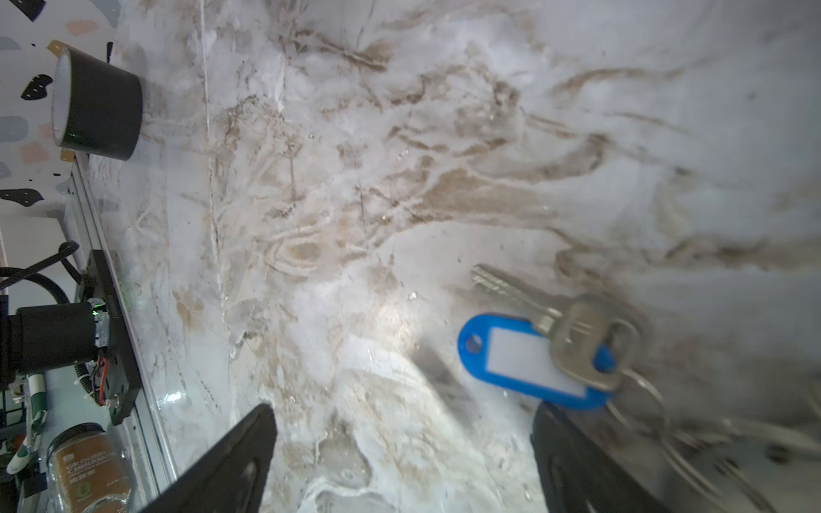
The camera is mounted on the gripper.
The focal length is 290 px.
How should the TCP move, along its own three axes, to reach the silver key at (577,338), in centimeters? Number only. Count right and down and forward as positive. (5.7, -2.4, 0.9)
Could you estimate how far the blue tag at (524,359) is from the fingertips of the gripper, in centimeters? Number only. 4.6
How far does the tape roll at (95,106) sit from the gripper fingertips, in centimeters? Number only. 39.7
